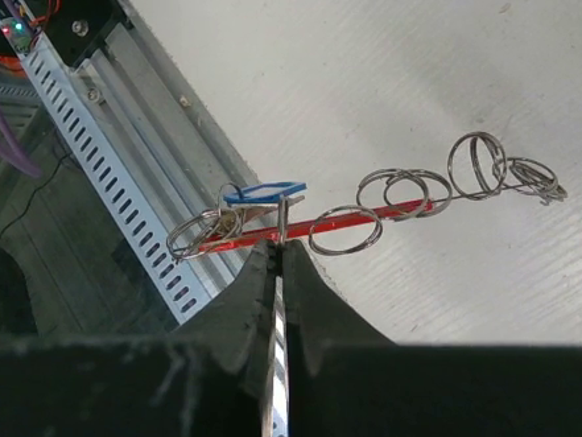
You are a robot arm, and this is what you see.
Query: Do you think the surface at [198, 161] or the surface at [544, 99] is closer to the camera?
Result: the surface at [544, 99]
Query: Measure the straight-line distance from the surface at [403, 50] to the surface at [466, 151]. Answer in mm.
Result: roughly 74 millimetres
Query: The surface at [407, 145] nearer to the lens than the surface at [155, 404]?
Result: no
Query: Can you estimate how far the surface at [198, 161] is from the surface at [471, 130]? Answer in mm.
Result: roughly 196 millimetres
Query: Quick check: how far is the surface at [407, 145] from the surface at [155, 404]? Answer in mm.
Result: roughly 304 millimetres
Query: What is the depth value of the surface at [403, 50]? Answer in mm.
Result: roughly 315 millimetres
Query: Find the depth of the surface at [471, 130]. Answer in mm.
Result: roughly 303 millimetres
